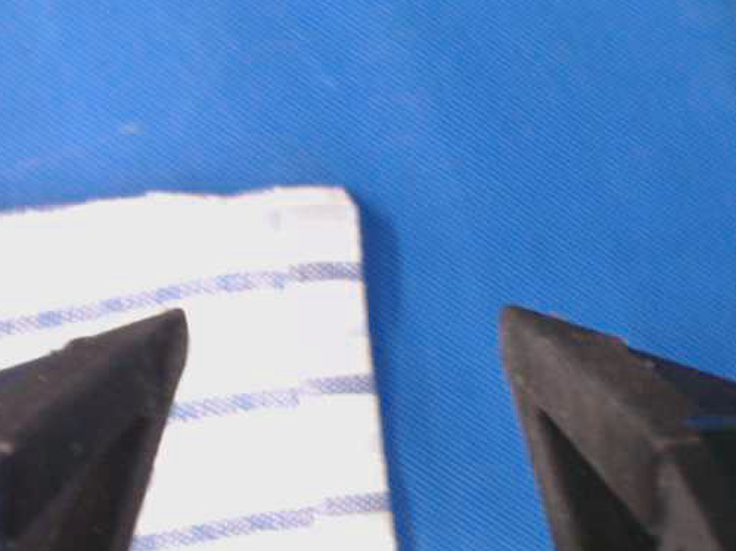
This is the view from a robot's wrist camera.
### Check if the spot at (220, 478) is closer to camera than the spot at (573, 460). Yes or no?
No.

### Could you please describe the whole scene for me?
A white cloth with blue stripes lies on a bright blue, finely woven surface. Two dark gripper fingers reach in from the lower left and lower right, and the left one overlaps the striped cloth. The view is close up and slightly blurry.

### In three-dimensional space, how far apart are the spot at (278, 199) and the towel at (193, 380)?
Approx. 4.8 cm.

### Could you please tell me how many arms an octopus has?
Eight arms.

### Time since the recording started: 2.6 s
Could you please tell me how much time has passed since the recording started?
2.6 s

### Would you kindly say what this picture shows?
It shows a close-up of a striped cloth on a blue fabric-like surface, with two dark gripper fingers on either side.

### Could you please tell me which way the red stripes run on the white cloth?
The stripes are blue, running roughly side to side.

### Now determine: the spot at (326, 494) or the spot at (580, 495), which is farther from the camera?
The spot at (326, 494).

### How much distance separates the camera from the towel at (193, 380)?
Approx. 22.5 cm.

